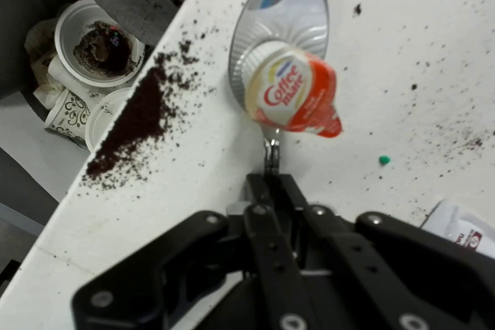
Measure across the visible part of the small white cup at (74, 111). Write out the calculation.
Physical span ≈ 7.6 cm
Edges: (64, 134), (81, 99)
Span in the image = √((81 - 64)² + (134 - 99)²) = 39 px
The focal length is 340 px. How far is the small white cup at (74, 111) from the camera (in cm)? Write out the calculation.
Depth = focal length · physical span / span in the image = 340 · 7.6 / 39 = 66.3 cm
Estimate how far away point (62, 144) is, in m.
0.65
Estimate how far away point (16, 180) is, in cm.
51.8
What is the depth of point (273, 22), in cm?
14.1
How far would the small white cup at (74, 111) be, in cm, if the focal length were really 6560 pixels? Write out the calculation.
Depth = focal length · physical span / span in the image = 6560 · 7.6 / 39 = 1278.4 cm
